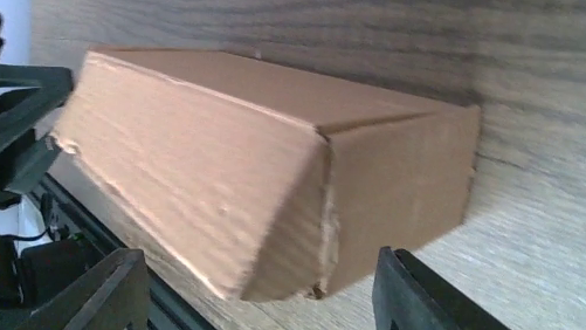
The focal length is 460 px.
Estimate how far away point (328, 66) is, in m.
0.24
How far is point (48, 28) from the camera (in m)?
0.58
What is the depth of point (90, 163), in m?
0.20
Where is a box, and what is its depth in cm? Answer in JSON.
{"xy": [273, 174], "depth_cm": 12.6}
